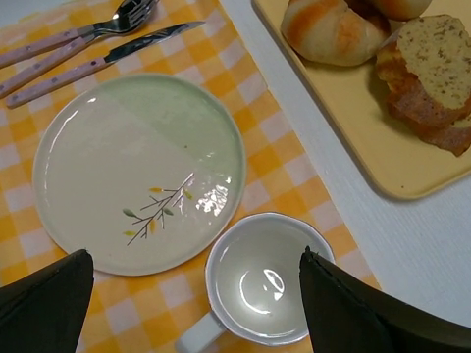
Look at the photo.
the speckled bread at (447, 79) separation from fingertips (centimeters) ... 31.7
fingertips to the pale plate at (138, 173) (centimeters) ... 24.6
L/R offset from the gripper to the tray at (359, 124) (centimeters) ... right 15.2
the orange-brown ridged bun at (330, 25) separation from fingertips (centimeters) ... 31.7
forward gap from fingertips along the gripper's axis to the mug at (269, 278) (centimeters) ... 8.9
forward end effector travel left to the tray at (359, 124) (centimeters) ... 23.4
